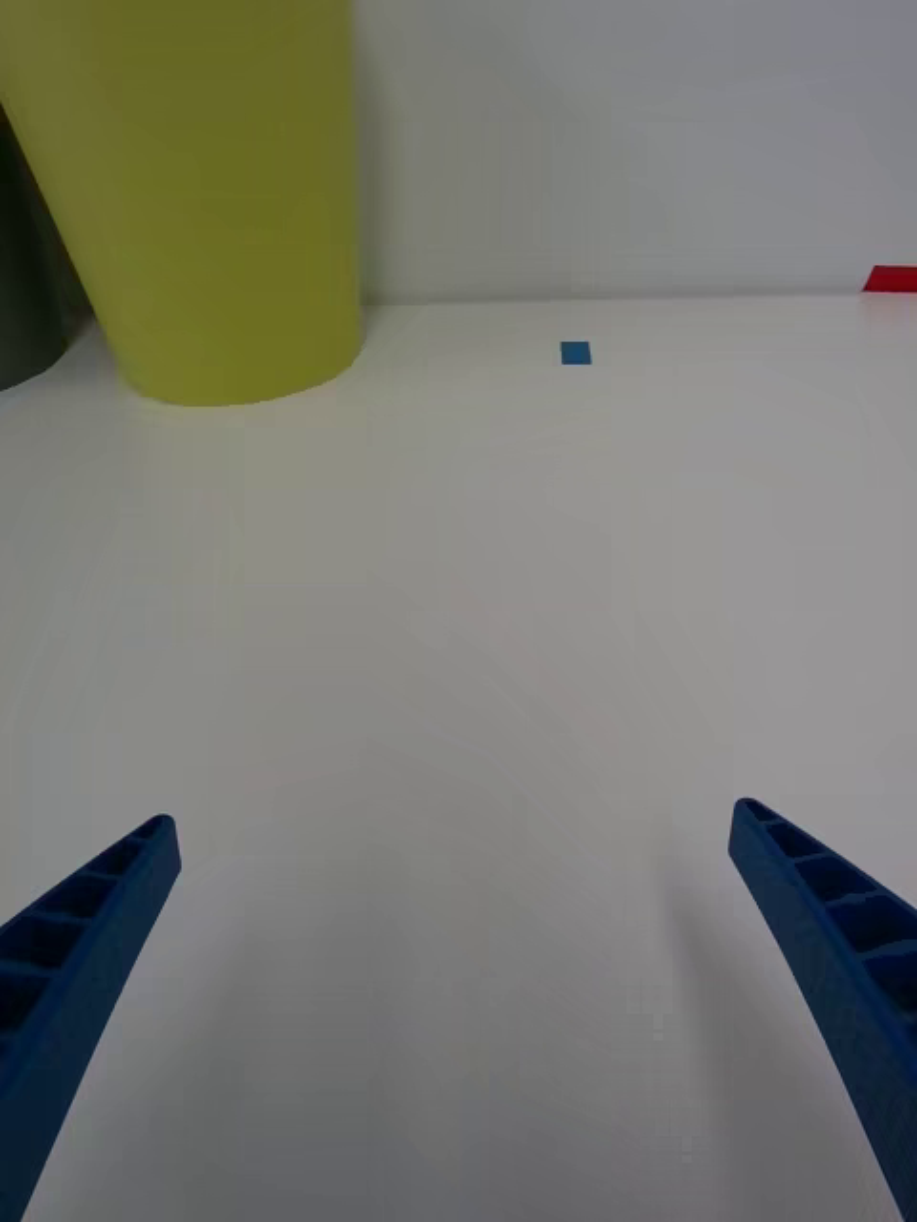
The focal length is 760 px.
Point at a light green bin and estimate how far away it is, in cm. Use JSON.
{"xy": [211, 191], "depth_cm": 36.6}
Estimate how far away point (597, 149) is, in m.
0.507
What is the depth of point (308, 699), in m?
0.258
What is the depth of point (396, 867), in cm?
20.7
